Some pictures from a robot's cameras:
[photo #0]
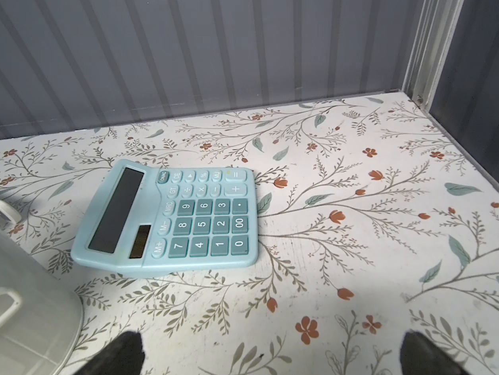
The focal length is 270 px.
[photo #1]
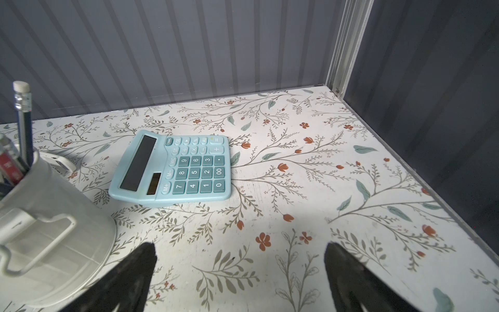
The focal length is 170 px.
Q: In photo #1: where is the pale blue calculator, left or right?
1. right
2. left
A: 2. left
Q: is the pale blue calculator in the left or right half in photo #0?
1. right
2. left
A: 2. left
